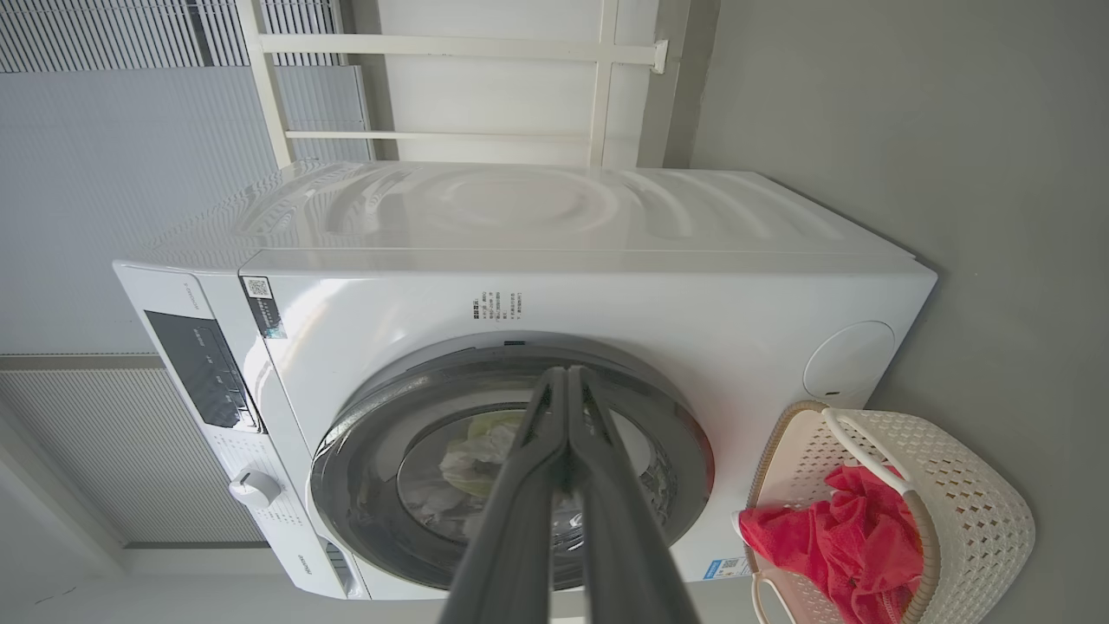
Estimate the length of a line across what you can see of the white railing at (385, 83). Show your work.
Actual size ~ 75.4 cm
Endpoints: (256, 83), (610, 83)
Size in pixels = 610 - 256 = 354 px
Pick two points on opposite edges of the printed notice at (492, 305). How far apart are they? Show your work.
Actual size ~ 4.5 cm
Endpoints: (472, 305), (523, 305)
Size in pixels = 523 - 472 = 51 px
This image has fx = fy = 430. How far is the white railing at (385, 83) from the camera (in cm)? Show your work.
Depth = focal length * actual size / size in pixels = 430 * 75.4 / 354 = 91.6 cm
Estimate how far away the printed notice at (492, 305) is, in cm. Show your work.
Depth = focal length * actual size / size in pixels = 430 * 4.5 / 51 = 37.9 cm
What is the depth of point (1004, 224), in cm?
34.6
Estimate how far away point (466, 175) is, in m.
0.635
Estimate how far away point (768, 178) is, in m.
0.694
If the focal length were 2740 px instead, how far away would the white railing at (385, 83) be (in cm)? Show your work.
Depth = focal length * actual size / size in pixels = 2740 * 75.4 / 354 = 583.6 cm
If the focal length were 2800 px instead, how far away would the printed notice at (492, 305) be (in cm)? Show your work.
Depth = focal length * actual size / size in pixels = 2800 * 4.5 / 51 = 247.1 cm
